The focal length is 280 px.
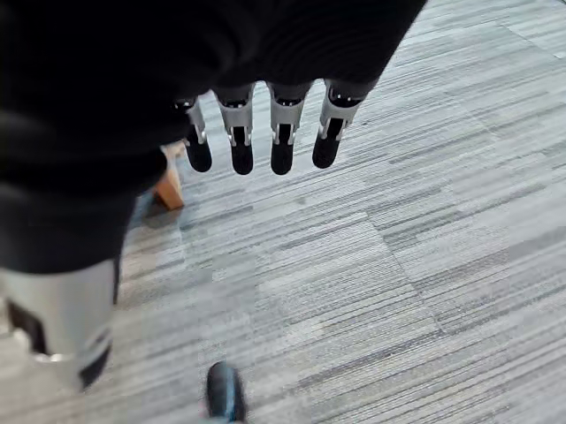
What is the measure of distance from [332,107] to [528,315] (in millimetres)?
647

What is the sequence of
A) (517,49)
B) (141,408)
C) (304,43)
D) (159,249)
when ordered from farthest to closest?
(517,49), (159,249), (141,408), (304,43)

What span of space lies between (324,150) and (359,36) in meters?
0.09

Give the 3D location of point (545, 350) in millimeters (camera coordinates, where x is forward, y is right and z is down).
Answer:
(494, 483, 221)

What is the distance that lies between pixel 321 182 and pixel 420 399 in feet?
1.70

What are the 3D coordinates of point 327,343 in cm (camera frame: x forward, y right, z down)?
(53.5, 9.8, 22.3)

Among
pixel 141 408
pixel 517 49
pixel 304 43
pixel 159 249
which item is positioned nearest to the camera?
pixel 304 43

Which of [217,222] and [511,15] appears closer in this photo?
[217,222]

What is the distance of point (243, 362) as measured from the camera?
53.1 centimetres

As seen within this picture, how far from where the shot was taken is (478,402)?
0.47 metres

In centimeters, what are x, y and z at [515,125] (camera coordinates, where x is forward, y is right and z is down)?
(81.6, 70.3, -30.1)

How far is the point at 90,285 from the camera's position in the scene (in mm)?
123

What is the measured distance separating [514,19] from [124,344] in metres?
1.78

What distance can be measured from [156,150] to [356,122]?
0.87 m

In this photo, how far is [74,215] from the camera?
0.311 feet

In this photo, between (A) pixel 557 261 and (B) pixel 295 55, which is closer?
(B) pixel 295 55

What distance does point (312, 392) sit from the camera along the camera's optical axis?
1.625 ft

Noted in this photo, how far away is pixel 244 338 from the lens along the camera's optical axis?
553 mm

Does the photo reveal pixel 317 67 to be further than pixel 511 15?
No

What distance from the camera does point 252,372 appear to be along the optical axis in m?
0.52

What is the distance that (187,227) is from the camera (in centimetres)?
70.5

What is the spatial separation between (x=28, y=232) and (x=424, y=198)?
2.513 feet

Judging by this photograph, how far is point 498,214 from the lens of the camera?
2.165ft
